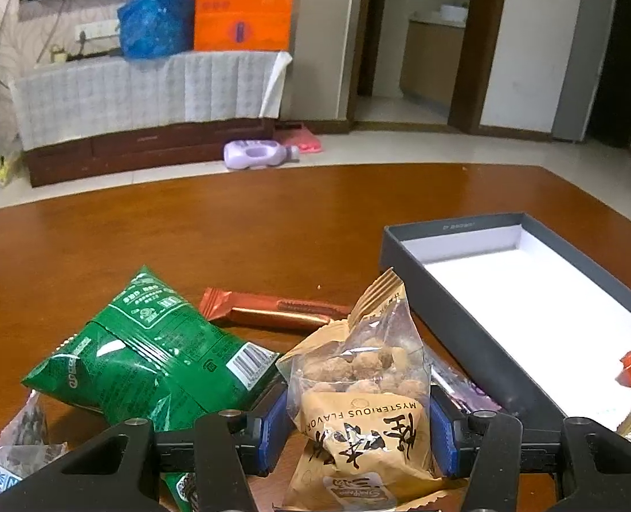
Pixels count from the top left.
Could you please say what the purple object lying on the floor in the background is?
A plastic bottle

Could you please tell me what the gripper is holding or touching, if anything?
A tan and clear snack packet

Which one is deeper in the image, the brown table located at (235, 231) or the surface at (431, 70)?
surface at (431, 70)

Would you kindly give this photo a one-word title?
Snacktime

